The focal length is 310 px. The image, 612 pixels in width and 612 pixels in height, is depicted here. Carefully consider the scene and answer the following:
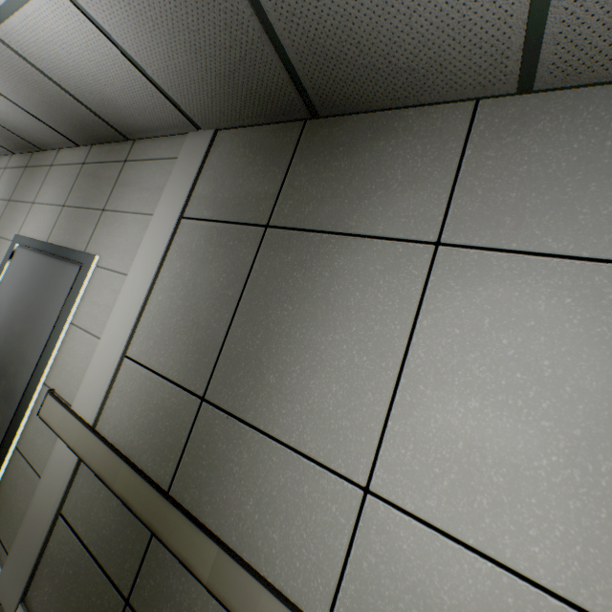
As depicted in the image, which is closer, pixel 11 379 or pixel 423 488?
pixel 423 488

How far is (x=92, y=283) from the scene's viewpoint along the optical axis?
2430 millimetres

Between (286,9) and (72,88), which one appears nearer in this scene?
(286,9)

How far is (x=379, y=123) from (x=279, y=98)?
1.92ft

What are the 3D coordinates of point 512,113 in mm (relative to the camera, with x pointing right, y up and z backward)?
(858, 802, -1273)

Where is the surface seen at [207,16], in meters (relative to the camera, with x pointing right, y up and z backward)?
(-0.45, 1.31, -1.38)

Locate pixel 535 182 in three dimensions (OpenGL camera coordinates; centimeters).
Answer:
(87, 47, -116)

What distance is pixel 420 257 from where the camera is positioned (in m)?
1.28

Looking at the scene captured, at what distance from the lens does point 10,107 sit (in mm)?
2936

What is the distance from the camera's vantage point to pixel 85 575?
1.64 m

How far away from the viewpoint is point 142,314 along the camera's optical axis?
2.03 m

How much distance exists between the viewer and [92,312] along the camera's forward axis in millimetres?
2314

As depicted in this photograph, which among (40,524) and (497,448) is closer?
(497,448)

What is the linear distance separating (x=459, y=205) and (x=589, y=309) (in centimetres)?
58

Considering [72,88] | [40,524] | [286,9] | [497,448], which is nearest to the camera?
[497,448]

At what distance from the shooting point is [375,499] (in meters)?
1.11

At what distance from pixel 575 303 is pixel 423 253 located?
1.72 feet

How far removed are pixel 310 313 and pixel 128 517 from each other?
4.78 ft

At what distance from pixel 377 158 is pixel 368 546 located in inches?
65.0

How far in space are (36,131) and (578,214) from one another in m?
4.71

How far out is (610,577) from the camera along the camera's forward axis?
2.66ft

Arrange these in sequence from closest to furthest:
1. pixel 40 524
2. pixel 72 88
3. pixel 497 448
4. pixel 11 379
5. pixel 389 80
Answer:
1. pixel 497 448
2. pixel 389 80
3. pixel 40 524
4. pixel 72 88
5. pixel 11 379

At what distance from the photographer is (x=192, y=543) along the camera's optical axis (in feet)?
4.39
